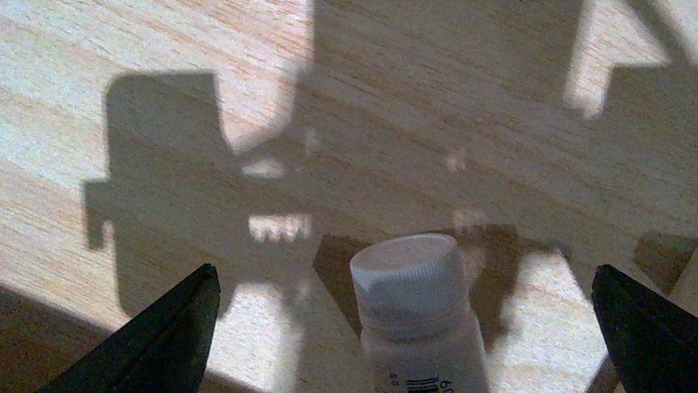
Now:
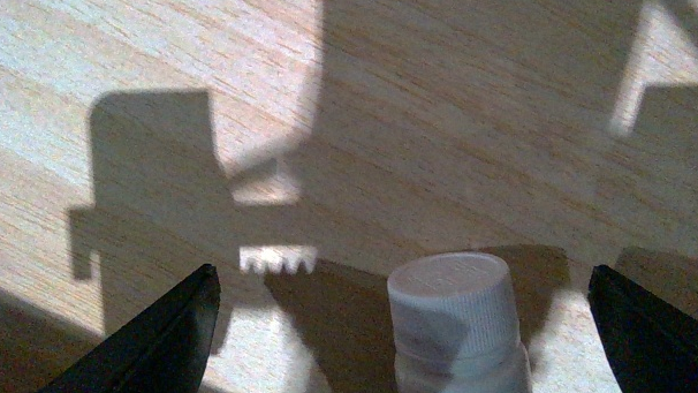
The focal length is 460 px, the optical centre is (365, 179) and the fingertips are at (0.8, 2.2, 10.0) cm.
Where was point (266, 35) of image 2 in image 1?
[234, 46]
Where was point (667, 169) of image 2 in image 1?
[605, 152]
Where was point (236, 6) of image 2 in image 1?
[205, 21]
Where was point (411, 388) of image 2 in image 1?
[375, 355]
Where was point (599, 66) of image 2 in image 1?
[535, 61]
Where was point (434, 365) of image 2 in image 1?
[392, 332]
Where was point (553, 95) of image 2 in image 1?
[494, 88]
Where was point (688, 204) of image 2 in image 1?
[625, 183]
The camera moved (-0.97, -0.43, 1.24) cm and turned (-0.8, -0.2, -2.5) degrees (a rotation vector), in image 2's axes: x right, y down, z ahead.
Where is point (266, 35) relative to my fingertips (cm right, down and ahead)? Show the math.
Same point in image 1: (234, 46)
Lens distortion: small
Corrected for the turn = (234, 46) rotated by (0.8, 0.2, 2.5) degrees = (241, 34)
Parallax in x = 241 − 266 = -25 px
Pixels from centre = 241 − 365 = -124 px
Depth = (focal length × move right − pixels from centre × move ahead) ÷ parallax = (460 × (-0.97) − (-124) × 1.24) ÷ (-25) = (-446.2 − (-153.76)) ÷ (-25) = -292.44 ÷ (-25) = 11.7 cm
Right of the camera = (x − centre x) × depth ÷ focal length = (266 − 365) × 11.7 ÷ 460 = -2.5 cm
Down from the camera = (y − centre y) × depth ÷ focal length = (35 − 179) × 11.7 ÷ 460 = -3.7 cm
From the fingertips = (right, down, depth) − fingertips = (-2.5, -3.7, 11.7) − (0.8, 2.2, 10.0) = (-3.3, -5.9, 1.7) cm
Is that point where the fingertips would close? no
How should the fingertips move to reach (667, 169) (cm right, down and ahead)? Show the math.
Same point in image 1: (605, 152)
Lens distortion: small
Corrected for the turn = (605, 152) rotated by (0.8, 0.2, 2.5) degrees = (608, 156)
Parallax in x = 608 − 667 = -59 px
Pixels from centre = 608 − 365 = 243 px
Depth = (focal length × move right − pixels from centre × move ahead) ÷ parallax = (460 × (-0.97) − 243 × 1.24) ÷ (-59) = (-446.2 − 301.32) ÷ (-59) = -747.52 ÷ (-59) = 12.7 cm
Right of the camera = (x − centre x) × depth ÷ focal length = (667 − 365) × 12.7 ÷ 460 = 8.3 cm
Down from the camera = (y − centre y) × depth ÷ focal length = (169 − 179) × 12.7 ÷ 460 = -0.3 cm
From the fingertips = (right, down, depth) − fingertips = (8.3, -0.3, 12.7) − (0.8, 2.2, 10.0) = (7.5, -2.5, 2.7) cm
Is that point where the fingertips would close? no
